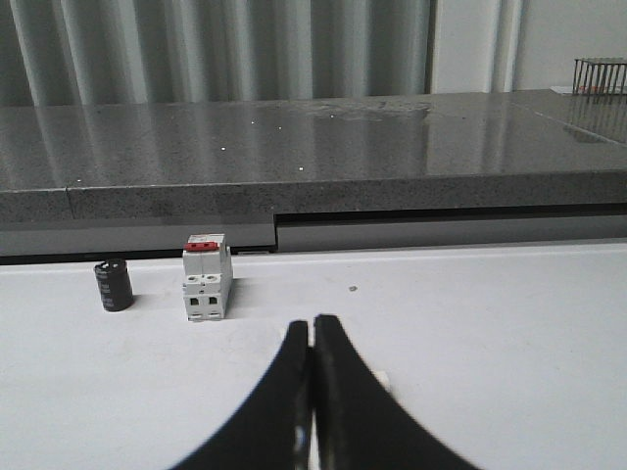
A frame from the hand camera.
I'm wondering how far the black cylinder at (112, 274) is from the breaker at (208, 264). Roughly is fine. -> 0.09m
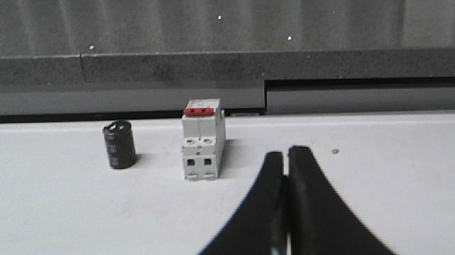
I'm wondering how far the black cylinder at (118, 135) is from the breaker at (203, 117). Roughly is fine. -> 0.10m
